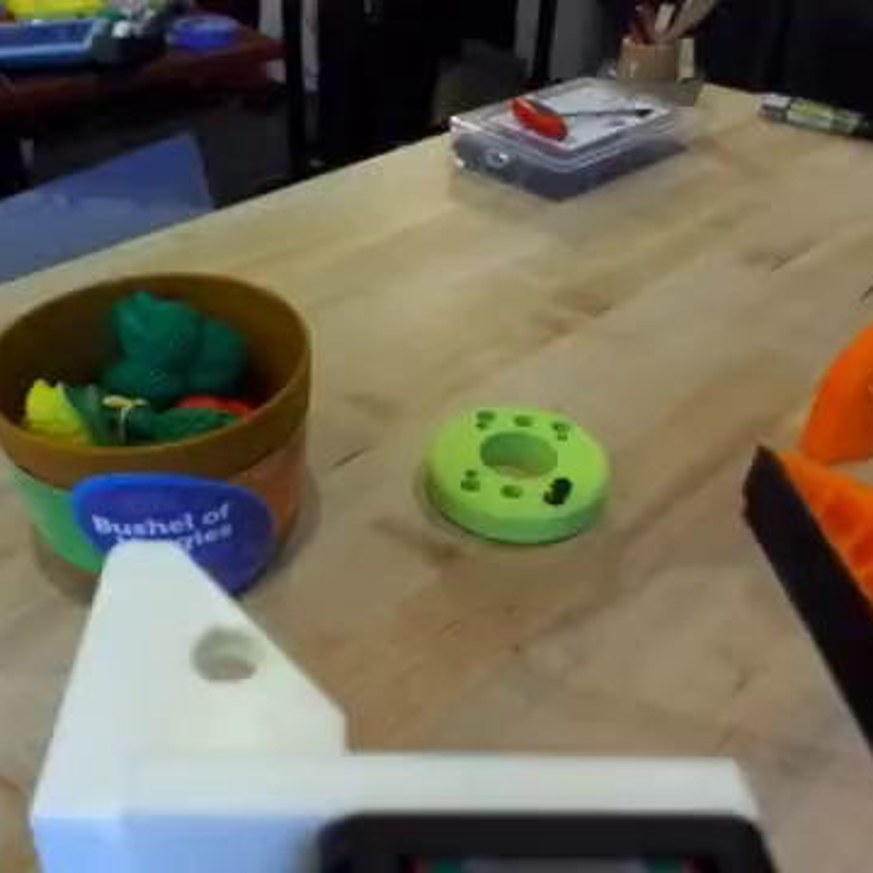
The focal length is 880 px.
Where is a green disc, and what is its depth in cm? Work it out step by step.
Position in the image: (515, 461)
Edges: (428, 475), (607, 475)
Apparent span = 607 − 428 = 179 px
Real span ≈ 8.5 cm
Distance = focal length × real span / apparent span = 880 × 8.5 / 179 = 41.8 cm
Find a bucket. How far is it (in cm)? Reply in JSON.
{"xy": [202, 493], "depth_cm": 33.2}
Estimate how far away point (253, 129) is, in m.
3.24
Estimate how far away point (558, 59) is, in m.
2.95
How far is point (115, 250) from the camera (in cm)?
66.7
